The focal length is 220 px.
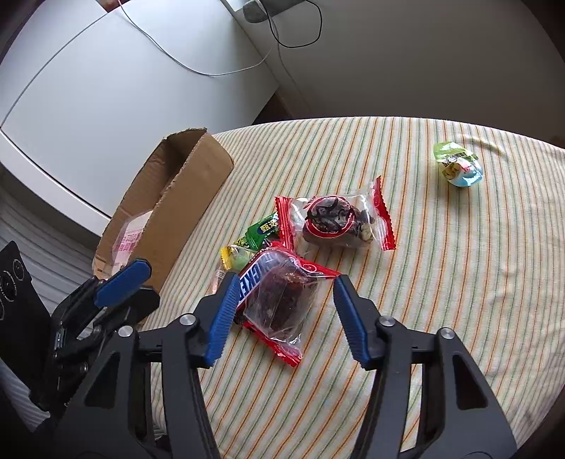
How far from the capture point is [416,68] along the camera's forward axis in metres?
0.358

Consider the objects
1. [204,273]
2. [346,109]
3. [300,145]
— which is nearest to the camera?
[204,273]

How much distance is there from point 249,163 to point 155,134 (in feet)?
0.875

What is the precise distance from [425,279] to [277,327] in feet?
0.336

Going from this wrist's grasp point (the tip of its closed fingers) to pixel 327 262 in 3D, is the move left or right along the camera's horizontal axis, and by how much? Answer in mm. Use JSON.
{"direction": "right", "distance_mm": 32}

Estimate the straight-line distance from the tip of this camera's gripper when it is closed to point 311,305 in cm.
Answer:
3.4

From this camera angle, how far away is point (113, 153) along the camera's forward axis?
30.0 cm

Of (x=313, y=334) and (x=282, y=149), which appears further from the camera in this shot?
(x=282, y=149)

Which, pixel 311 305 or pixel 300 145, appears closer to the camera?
pixel 311 305

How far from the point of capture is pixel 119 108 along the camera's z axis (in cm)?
28.2

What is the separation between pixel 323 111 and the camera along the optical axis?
0.646 meters

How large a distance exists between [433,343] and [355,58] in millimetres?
606

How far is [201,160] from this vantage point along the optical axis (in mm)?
226

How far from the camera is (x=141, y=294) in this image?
105 millimetres

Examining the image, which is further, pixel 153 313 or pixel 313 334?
pixel 153 313

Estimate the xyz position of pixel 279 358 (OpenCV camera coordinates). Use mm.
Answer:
(-3, 97, 136)

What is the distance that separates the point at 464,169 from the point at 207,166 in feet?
0.831

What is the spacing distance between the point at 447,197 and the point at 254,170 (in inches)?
7.86

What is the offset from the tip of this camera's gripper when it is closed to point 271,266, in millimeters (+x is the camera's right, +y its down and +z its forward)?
(-9, -10, 5)

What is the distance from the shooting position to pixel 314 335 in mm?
136

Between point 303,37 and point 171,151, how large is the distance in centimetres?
44.9

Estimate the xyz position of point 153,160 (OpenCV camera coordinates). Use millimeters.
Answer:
(-225, -110, 319)

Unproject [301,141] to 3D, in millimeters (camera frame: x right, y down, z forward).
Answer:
(20, -94, 235)

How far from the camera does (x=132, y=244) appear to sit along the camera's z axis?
0.781 ft

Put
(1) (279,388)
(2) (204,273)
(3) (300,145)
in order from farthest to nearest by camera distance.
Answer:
(3) (300,145) → (2) (204,273) → (1) (279,388)

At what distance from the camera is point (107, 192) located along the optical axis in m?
0.305

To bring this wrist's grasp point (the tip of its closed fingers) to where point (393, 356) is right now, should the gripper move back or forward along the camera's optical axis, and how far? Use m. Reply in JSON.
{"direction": "back", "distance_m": 0.075}
